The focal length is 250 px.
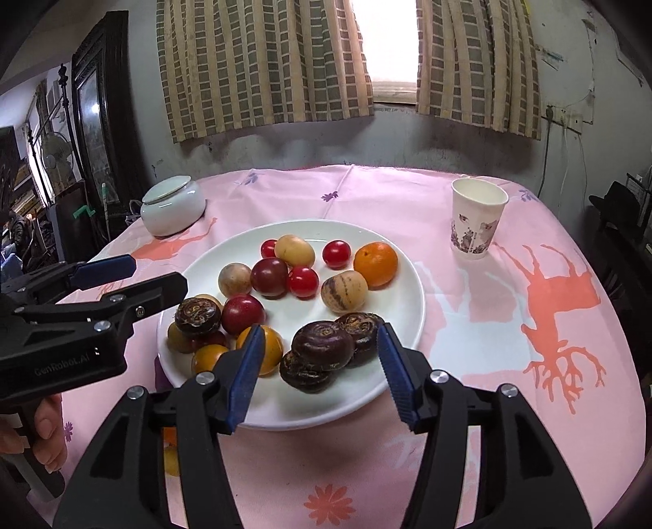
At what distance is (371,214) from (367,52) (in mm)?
764

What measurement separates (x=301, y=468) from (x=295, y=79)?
88.3cm

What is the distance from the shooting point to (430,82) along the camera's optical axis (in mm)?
573

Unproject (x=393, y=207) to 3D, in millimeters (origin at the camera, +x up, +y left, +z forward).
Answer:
(91, -109, 372)

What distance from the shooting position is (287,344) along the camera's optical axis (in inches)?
8.34

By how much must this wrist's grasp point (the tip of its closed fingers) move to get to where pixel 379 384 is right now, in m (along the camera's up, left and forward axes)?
(-0.039, -0.035, 0.015)

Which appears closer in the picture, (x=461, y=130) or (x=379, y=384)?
(x=379, y=384)

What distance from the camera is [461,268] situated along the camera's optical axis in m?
0.26

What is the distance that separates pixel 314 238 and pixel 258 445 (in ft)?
0.79

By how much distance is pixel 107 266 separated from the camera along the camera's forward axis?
0.14 meters

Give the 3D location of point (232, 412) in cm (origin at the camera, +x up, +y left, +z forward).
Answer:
(-4.8, 2.9, 6.7)

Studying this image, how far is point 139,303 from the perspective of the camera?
0.10 metres

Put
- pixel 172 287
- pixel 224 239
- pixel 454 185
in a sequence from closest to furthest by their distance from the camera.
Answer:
1. pixel 172 287
2. pixel 454 185
3. pixel 224 239

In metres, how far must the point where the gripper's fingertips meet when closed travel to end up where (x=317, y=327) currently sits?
0.04

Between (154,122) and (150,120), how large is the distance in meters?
0.04

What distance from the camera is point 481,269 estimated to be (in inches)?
10.00

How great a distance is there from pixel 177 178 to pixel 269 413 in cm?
45.1

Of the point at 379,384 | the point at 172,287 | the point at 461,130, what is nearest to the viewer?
the point at 172,287

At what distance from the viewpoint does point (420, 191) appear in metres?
0.40

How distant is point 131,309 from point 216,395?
60 millimetres

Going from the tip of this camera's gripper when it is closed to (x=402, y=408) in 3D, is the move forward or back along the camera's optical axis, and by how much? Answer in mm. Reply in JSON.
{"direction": "back", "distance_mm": 51}

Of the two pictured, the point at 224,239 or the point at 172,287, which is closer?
the point at 172,287

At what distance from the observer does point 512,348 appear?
17.0 cm

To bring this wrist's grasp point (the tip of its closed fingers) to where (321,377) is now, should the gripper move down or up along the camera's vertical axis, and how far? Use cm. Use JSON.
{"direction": "down", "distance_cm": 3.9}

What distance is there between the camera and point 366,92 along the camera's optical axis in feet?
2.35

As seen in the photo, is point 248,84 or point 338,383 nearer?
point 338,383

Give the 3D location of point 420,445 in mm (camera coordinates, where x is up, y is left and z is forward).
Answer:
(-127, -69, 133)
